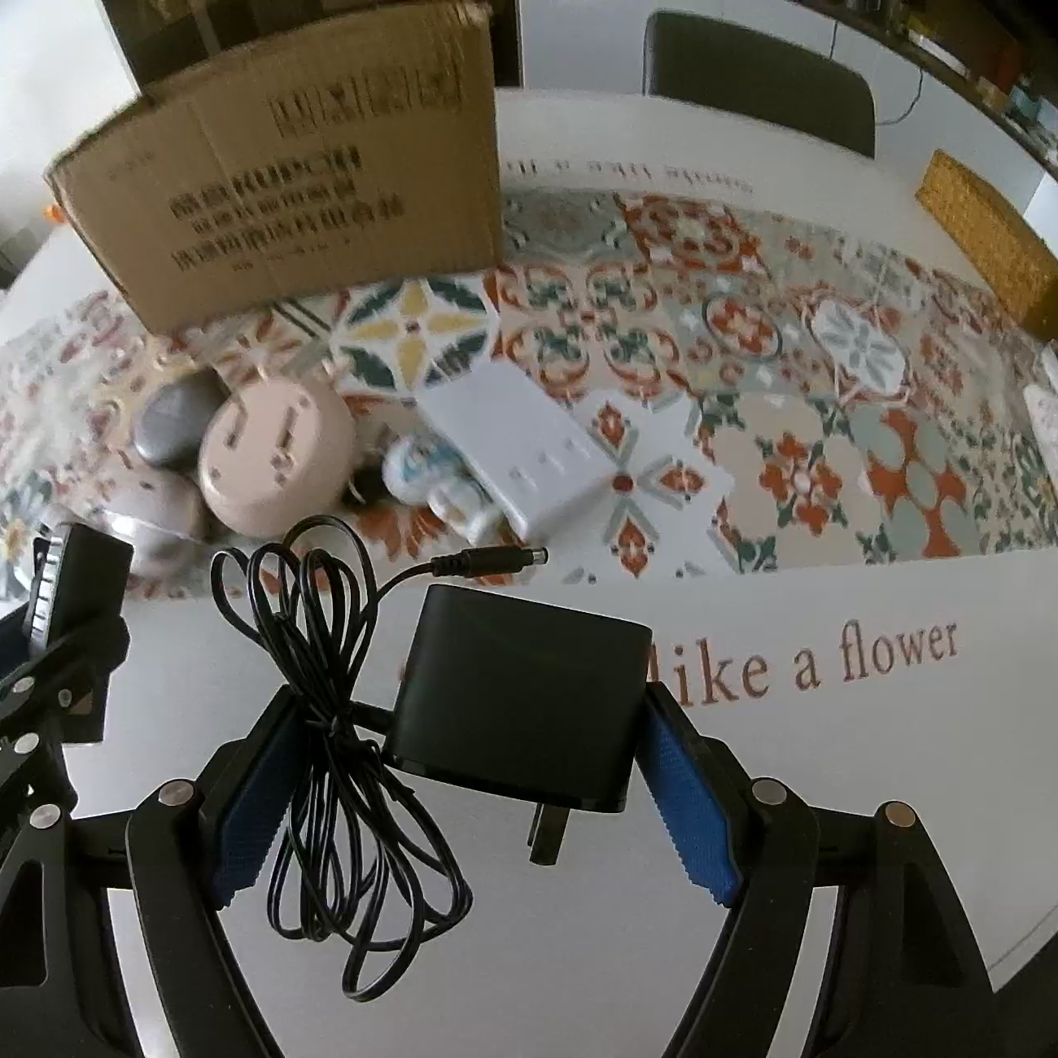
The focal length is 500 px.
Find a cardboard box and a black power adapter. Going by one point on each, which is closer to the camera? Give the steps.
Cardboard box: pixel (322, 155), depth ≈ 16.5 cm
Black power adapter: pixel (521, 699), depth ≈ 9.7 cm
Depths: 9.7 < 16.5
Closer: black power adapter
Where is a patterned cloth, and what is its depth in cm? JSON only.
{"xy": [792, 395], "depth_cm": 20.9}
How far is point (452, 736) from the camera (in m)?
0.094
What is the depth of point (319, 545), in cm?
20.0
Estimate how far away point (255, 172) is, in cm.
16.6
